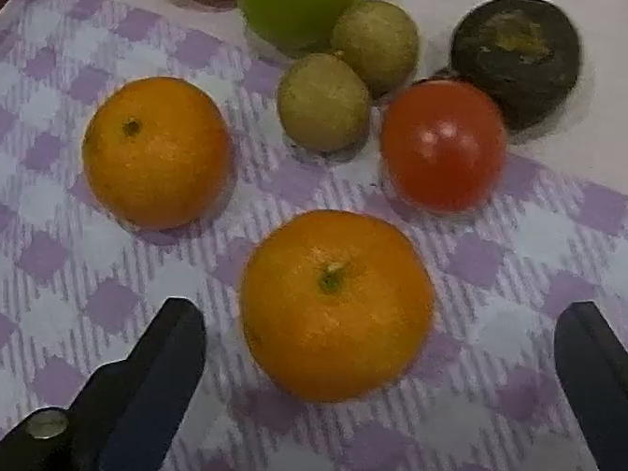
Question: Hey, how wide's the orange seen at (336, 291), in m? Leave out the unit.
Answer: 0.039

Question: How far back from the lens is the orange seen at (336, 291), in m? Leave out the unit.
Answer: 0.106

